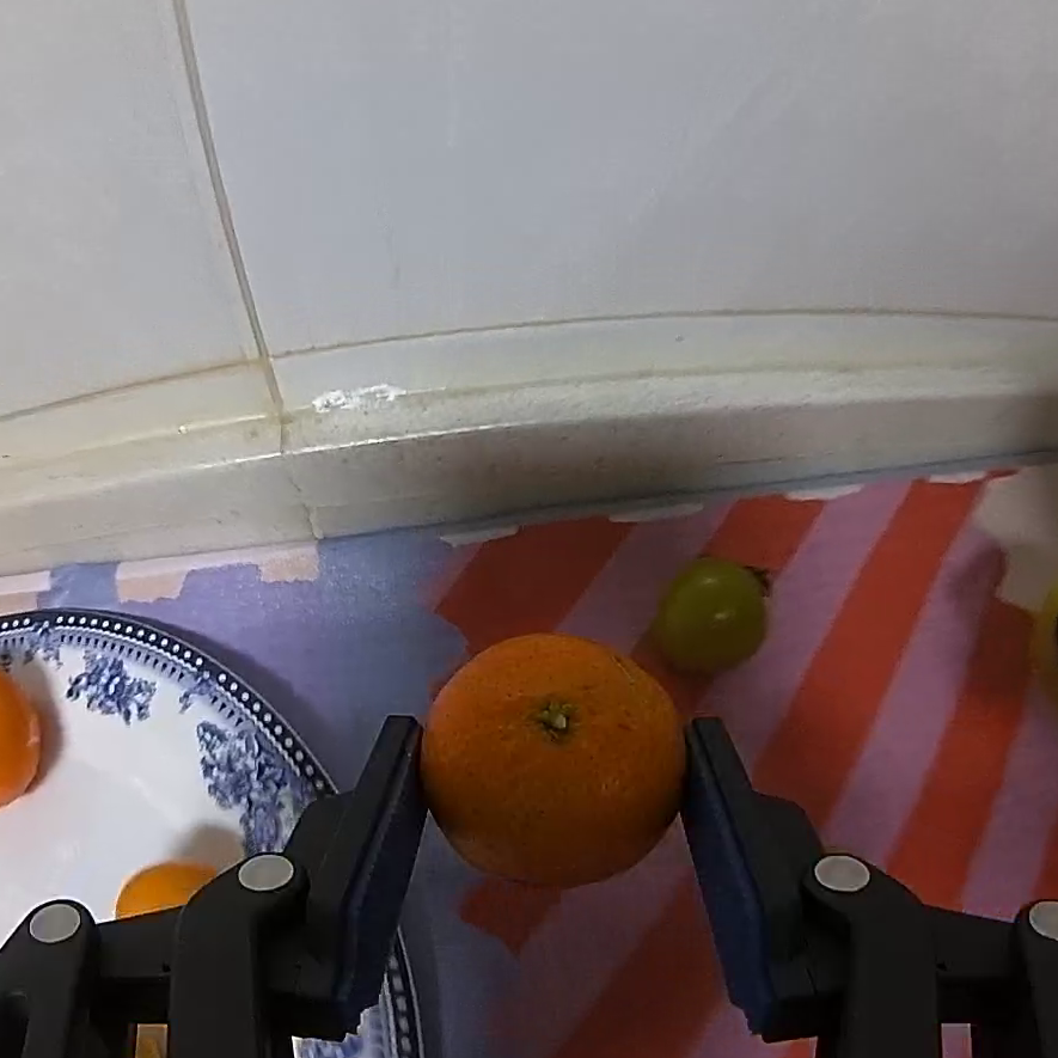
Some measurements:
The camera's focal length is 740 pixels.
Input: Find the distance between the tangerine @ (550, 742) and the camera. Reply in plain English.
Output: I'd estimate 97 mm.
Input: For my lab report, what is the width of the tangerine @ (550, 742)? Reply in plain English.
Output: About 38 mm across.
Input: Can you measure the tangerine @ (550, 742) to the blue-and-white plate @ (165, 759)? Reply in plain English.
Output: About 117 mm, straight-line.
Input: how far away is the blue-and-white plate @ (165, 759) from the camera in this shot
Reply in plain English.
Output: Close to 159 mm.
